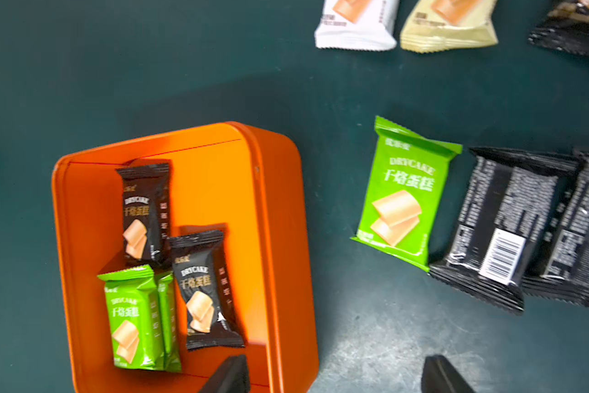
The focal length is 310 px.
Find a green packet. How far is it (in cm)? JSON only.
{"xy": [410, 160], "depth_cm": 18.7}
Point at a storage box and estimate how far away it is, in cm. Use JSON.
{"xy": [237, 177], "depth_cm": 24.9}
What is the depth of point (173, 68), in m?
0.27
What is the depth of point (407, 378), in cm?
20.7
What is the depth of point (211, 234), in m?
0.25
